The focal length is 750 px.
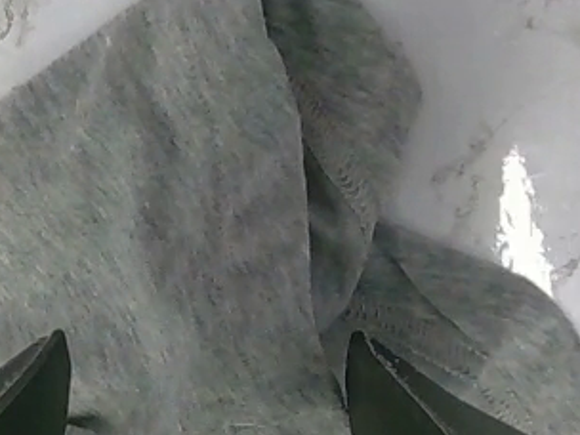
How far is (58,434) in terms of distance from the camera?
0.439ft

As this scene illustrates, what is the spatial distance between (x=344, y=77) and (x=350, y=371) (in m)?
0.062

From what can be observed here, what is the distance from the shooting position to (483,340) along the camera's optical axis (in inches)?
6.89

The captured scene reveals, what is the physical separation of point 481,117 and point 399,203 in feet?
0.083

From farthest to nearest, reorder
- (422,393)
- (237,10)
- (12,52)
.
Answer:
(12,52) → (237,10) → (422,393)

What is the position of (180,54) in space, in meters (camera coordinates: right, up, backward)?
(-0.024, 0.035, -0.159)

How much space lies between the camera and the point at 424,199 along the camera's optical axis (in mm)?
171

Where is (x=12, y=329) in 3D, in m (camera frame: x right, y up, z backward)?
(-0.073, -0.029, -0.189)

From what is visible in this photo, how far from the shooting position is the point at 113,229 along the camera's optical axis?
6.74 inches

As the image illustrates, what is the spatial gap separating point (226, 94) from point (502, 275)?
2.92 inches

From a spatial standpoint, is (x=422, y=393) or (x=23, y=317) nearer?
(x=422, y=393)

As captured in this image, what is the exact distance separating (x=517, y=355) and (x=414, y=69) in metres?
0.069

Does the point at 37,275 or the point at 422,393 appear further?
the point at 37,275

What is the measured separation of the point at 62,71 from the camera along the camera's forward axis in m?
0.173

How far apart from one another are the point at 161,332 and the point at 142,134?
0.147ft

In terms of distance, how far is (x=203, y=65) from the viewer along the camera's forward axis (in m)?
0.158

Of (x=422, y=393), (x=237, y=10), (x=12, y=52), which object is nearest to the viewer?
(x=422, y=393)

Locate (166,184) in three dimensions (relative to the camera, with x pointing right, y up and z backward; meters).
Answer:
(-0.027, 0.007, -0.163)

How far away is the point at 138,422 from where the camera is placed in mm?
177

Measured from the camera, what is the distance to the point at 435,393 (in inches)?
4.42

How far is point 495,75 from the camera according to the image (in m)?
0.162

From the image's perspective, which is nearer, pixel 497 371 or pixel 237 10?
pixel 237 10

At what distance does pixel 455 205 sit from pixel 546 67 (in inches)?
1.33
